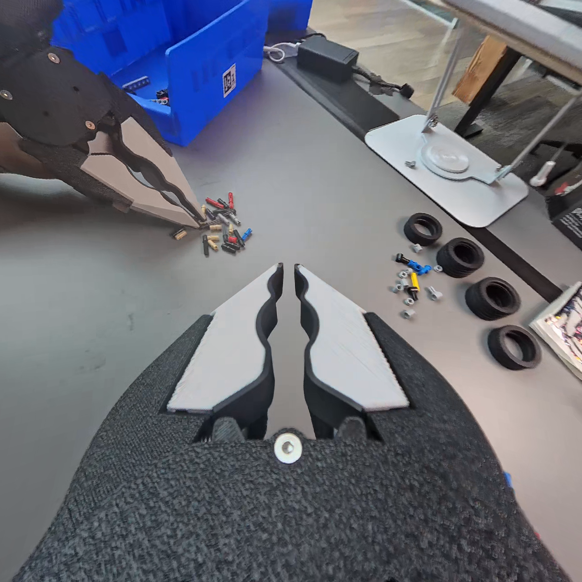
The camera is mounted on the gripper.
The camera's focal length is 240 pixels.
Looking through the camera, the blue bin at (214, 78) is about 0.33 m away.
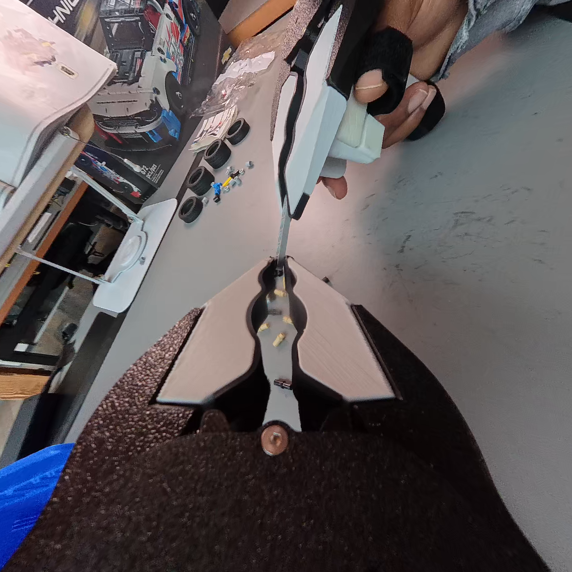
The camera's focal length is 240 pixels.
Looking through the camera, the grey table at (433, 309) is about 0.16 m away.
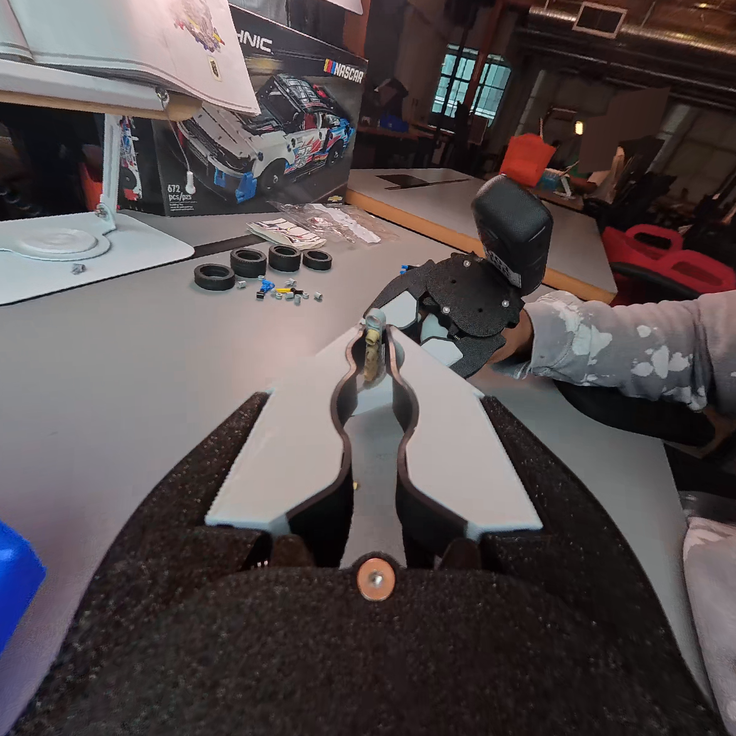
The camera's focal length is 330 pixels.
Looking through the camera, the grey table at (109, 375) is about 0.26 m away.
